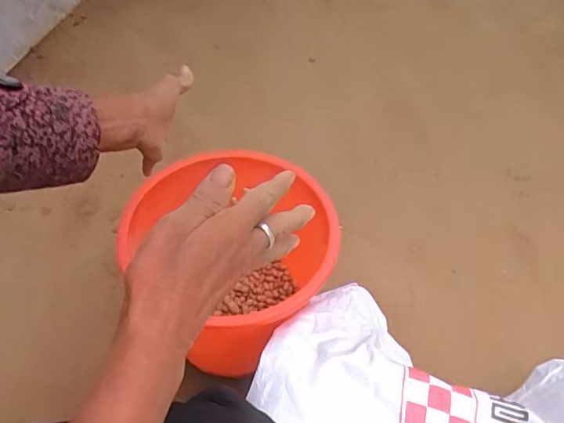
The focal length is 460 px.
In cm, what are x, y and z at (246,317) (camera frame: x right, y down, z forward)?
(-4.3, 12.8, 55.6)

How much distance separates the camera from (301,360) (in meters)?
0.533

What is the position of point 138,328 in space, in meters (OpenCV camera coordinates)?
(-0.074, 0.061, 0.238)

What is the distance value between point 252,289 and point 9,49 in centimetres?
105.2

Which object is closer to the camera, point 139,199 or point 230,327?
point 230,327

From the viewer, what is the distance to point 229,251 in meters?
0.277

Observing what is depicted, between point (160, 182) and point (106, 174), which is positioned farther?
point (106, 174)

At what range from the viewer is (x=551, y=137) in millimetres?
1313

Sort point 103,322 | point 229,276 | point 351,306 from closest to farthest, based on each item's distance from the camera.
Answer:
point 229,276, point 351,306, point 103,322

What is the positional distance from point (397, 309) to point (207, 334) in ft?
1.445

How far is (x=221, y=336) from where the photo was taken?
536 mm

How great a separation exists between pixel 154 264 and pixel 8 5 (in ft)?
4.743

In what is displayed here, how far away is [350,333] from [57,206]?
2.398 feet

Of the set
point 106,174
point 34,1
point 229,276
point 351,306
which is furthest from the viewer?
point 34,1

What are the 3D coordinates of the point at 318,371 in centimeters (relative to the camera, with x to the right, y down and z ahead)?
(4.1, 17.9, 51.5)

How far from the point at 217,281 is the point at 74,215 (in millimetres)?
825

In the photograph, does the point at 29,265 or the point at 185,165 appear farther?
the point at 29,265

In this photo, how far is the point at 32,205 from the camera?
100.8cm

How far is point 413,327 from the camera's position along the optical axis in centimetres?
84.4

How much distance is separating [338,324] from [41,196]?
29.59 inches

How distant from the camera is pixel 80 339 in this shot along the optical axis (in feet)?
2.623

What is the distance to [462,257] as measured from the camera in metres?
1.141

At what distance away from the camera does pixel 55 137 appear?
41.5 centimetres
